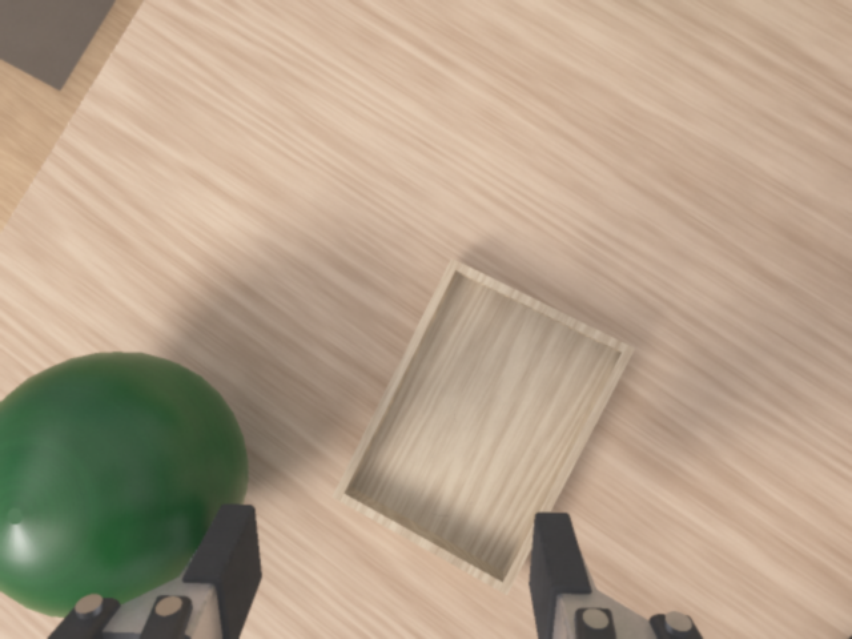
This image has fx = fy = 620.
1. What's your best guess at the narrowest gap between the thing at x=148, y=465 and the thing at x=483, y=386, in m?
0.024
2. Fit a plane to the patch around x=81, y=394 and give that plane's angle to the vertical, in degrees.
40
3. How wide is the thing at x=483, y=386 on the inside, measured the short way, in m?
0.051
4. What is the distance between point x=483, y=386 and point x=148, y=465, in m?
0.091
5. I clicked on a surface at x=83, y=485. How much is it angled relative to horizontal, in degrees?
23
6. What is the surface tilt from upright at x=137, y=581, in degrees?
40
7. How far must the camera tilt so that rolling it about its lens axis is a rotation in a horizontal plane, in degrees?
8
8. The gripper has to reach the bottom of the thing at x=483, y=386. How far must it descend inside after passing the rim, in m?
0.008
